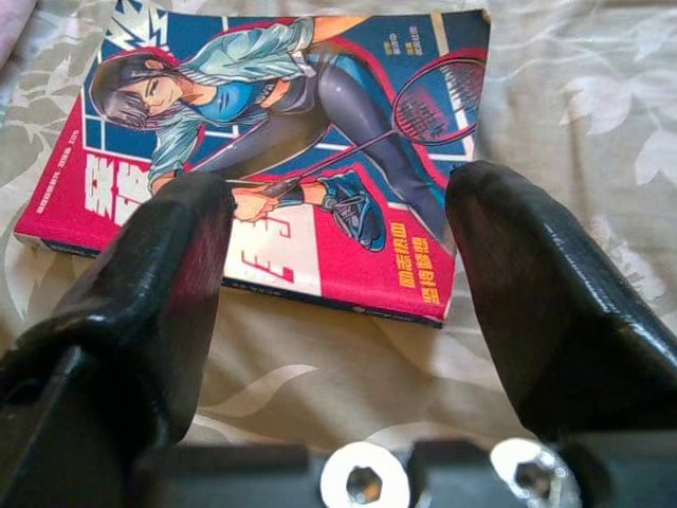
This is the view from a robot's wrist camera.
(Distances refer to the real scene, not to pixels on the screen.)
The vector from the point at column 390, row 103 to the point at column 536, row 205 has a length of 15.4 cm.
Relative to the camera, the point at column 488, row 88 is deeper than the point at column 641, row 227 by 4.0 cm.
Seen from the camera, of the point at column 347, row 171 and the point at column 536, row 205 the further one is the point at column 347, row 171.
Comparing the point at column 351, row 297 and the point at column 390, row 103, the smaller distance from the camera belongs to the point at column 351, row 297.
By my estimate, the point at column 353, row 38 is 22.2 cm from the camera.
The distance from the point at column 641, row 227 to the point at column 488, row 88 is 9.8 cm.
